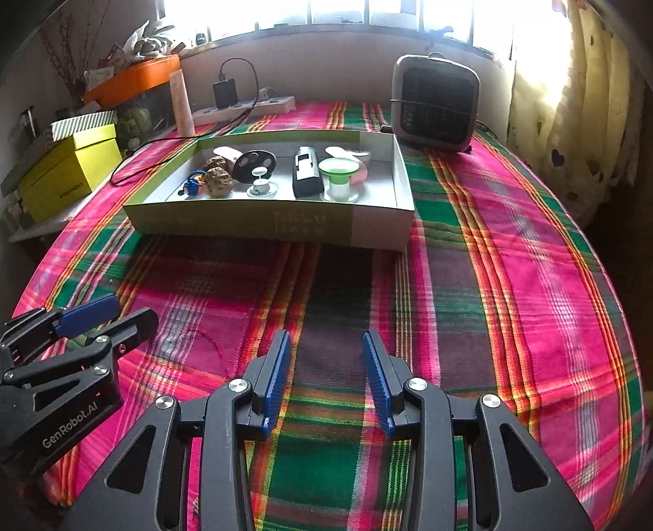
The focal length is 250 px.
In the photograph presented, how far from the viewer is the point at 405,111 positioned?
0.267 meters

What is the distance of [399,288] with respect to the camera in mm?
151

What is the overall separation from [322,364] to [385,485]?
6.9 centimetres

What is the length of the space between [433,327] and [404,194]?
98 millimetres

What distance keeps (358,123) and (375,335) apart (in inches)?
15.05

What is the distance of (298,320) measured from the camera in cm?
13.8

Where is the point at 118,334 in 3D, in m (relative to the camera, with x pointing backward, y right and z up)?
(-0.099, -0.111, -0.033)

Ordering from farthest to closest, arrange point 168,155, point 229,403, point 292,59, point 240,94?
point 240,94 → point 292,59 → point 168,155 → point 229,403

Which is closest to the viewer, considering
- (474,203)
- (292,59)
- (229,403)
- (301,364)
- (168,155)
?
(229,403)

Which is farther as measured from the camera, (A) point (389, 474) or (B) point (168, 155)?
(B) point (168, 155)

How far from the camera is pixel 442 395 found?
0.070 m

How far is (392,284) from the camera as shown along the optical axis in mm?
152

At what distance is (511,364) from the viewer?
11.1 centimetres

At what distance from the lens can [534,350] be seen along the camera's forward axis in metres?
0.114

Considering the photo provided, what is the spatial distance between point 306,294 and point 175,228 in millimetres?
126

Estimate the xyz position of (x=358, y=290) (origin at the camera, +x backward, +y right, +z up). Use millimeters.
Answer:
(-151, 20, -10)

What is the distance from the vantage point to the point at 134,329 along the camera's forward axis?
108 millimetres

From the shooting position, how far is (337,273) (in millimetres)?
159

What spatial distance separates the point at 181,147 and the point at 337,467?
484 mm

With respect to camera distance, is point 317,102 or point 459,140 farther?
point 317,102

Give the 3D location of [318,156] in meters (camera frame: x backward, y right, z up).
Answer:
(-0.261, -0.007, 0.133)

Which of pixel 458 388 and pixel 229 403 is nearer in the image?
pixel 229 403

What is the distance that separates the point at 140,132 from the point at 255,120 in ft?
1.105
